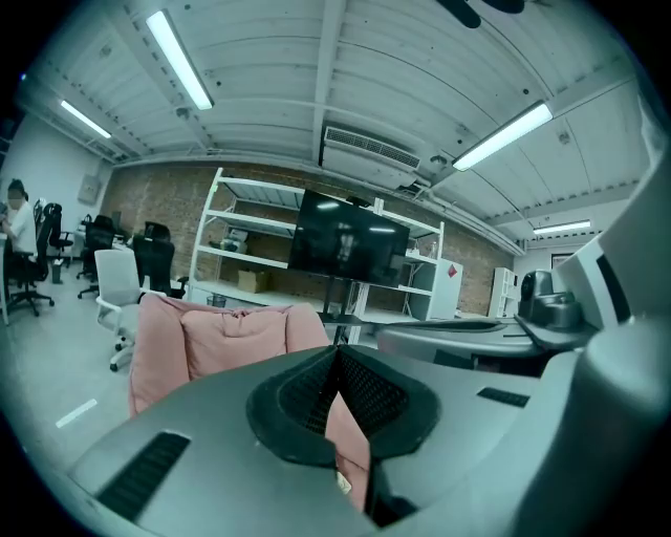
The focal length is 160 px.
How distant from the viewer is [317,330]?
0.615m

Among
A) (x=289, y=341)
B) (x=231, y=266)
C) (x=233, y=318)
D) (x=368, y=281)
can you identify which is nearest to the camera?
(x=233, y=318)

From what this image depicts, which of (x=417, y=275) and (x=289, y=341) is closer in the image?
(x=289, y=341)

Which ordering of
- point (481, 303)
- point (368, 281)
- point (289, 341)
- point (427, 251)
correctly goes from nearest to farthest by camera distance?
point (289, 341)
point (368, 281)
point (427, 251)
point (481, 303)

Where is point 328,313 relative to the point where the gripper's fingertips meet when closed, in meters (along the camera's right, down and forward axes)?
(-0.083, 0.389, 1.408)

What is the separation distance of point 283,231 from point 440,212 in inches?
105.68

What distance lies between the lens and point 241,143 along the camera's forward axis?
6.600 ft

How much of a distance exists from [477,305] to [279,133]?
4962 millimetres

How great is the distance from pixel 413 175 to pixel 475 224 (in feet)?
5.937

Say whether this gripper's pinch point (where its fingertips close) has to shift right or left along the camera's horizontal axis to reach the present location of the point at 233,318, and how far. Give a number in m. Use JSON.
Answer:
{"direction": "left", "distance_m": 0.353}

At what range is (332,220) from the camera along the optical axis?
54.28 inches

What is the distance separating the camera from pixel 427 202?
2329 millimetres

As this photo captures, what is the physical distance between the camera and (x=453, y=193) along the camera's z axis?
239.1 cm

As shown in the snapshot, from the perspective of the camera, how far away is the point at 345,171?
217.0cm

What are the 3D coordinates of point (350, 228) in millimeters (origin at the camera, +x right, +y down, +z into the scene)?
(133, -373, 1448)

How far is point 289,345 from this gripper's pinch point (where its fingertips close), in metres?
0.552

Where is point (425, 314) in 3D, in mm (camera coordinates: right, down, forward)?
(1200, 625, 1938)

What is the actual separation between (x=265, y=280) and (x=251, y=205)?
1197 mm

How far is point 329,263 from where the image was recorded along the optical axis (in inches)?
55.72

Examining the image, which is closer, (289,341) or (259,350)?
(259,350)

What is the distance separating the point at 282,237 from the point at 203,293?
4.164ft

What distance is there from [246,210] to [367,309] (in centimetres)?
230.4

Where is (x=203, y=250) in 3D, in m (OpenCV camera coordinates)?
(-1.462, -0.198, 1.447)

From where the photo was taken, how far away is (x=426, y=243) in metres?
2.377

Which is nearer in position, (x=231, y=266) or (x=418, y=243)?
(x=231, y=266)

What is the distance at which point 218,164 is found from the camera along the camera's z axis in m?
2.051

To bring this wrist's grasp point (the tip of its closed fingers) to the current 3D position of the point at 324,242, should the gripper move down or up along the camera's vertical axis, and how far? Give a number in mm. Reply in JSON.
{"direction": "up", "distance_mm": 275}
